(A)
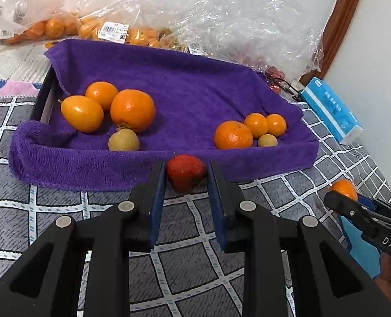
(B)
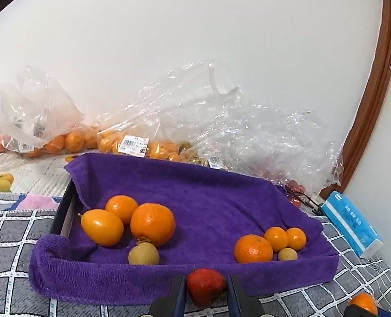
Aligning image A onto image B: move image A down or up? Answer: down
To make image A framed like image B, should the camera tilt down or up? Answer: up
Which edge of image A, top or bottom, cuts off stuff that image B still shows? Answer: top
